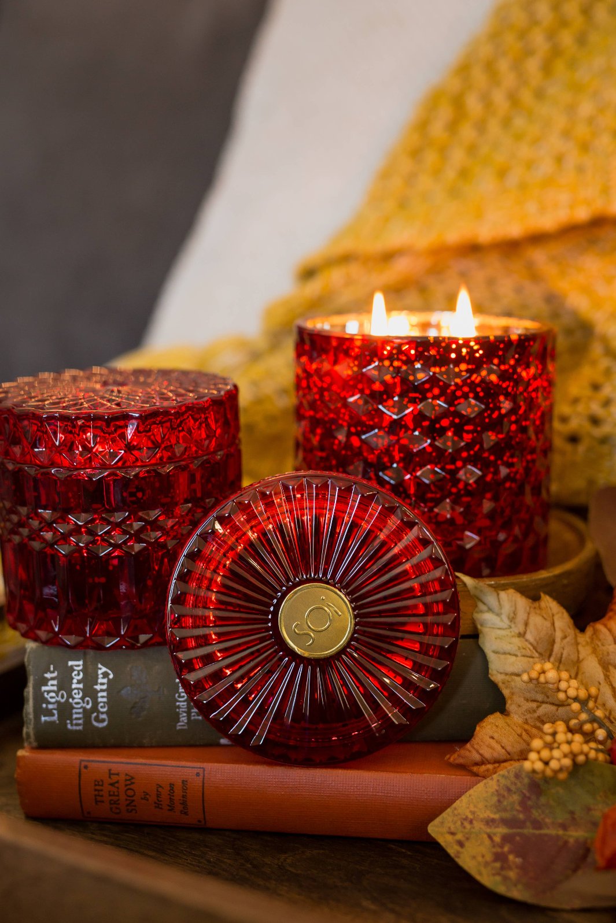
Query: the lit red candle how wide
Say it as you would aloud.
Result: Eighty-two millimetres
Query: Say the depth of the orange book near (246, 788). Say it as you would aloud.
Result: Four hundred fifty-five millimetres
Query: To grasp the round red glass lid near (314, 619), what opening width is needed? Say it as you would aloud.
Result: One hundred one millimetres
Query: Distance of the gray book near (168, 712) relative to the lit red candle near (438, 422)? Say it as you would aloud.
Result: One hundred forty-seven millimetres
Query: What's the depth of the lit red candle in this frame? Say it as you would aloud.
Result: Four hundred eighty-one millimetres
